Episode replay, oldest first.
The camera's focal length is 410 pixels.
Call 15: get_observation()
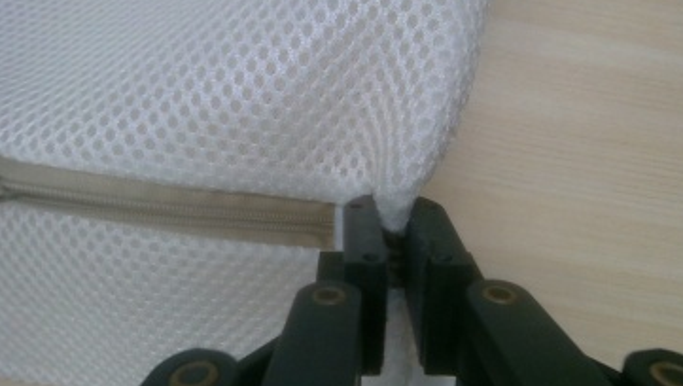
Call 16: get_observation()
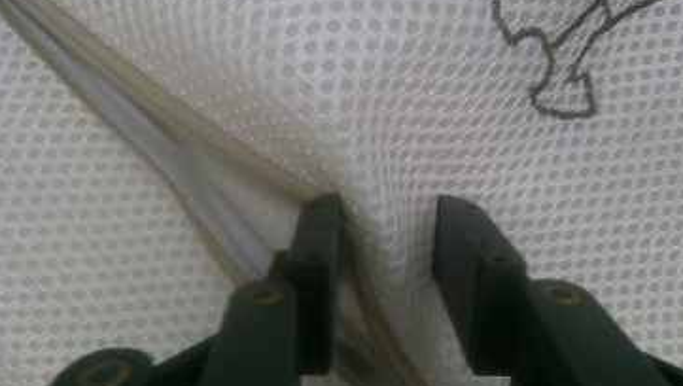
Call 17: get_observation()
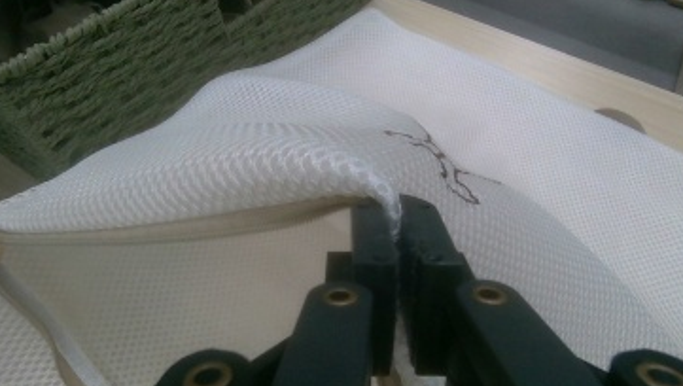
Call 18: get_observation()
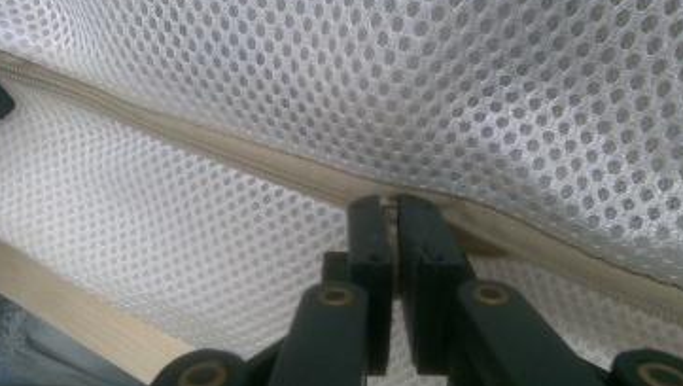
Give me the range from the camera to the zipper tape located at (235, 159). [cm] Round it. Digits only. 14
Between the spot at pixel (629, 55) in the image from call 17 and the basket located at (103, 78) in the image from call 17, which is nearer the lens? basket located at (103, 78) in the image from call 17
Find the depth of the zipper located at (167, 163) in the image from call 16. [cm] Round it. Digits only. 10
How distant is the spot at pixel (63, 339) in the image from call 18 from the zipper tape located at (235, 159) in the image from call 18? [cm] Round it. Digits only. 24
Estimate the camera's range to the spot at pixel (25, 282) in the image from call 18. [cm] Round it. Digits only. 22
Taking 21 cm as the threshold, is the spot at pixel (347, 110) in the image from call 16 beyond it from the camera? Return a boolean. False
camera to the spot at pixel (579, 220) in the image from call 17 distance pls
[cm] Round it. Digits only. 29
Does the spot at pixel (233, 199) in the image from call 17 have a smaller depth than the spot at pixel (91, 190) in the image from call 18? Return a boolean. True
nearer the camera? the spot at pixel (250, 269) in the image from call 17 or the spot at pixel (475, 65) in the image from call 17 spot at pixel (250, 269) in the image from call 17
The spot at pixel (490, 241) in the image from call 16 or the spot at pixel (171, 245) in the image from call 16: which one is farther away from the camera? spot at pixel (171, 245) in the image from call 16
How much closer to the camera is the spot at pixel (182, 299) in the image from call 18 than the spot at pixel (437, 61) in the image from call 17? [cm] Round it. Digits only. 23
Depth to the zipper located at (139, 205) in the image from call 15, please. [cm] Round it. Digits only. 12
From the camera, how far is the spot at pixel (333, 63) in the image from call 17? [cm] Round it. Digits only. 37
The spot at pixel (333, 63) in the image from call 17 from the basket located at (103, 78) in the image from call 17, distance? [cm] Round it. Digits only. 19
